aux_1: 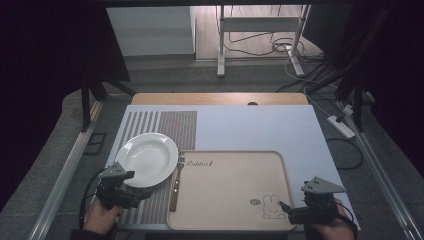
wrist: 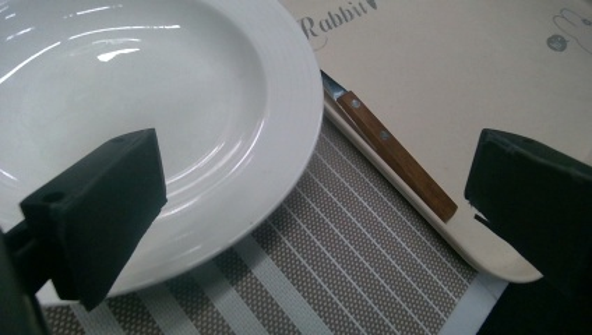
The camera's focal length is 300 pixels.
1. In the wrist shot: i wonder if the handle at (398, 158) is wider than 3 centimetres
No.
